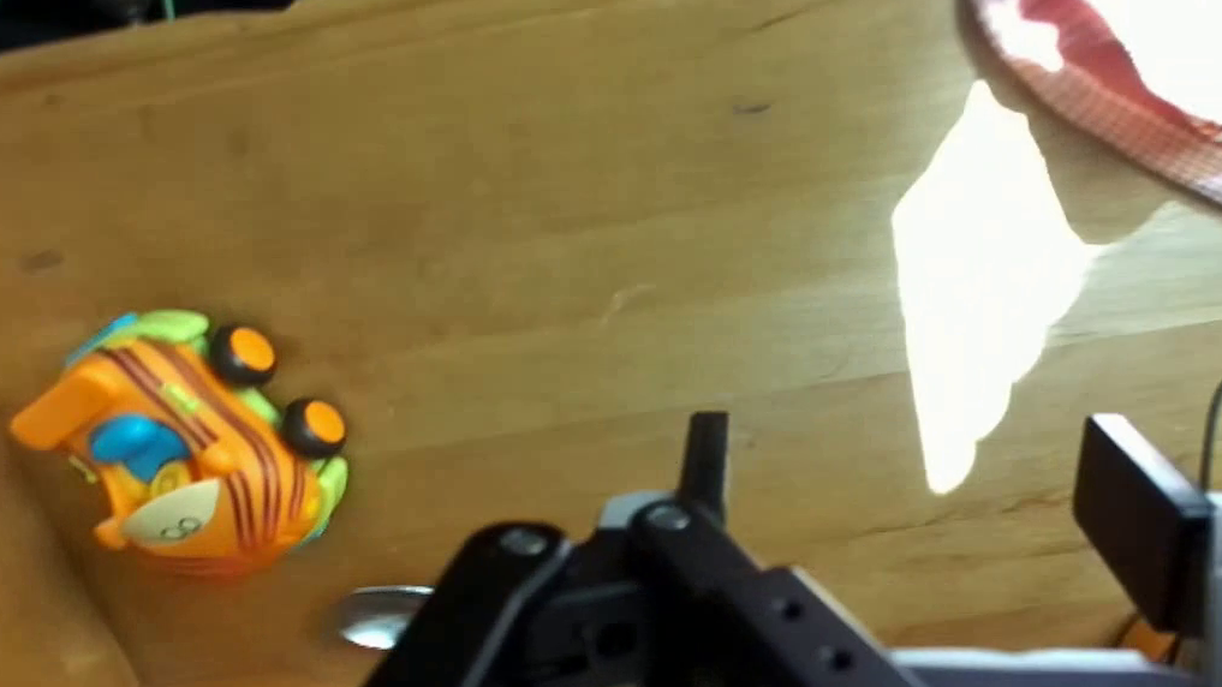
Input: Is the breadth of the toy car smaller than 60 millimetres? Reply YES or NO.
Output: NO
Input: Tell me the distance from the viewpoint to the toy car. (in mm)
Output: 360
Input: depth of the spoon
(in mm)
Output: 437
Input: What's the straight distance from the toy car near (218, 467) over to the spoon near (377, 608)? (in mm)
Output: 115
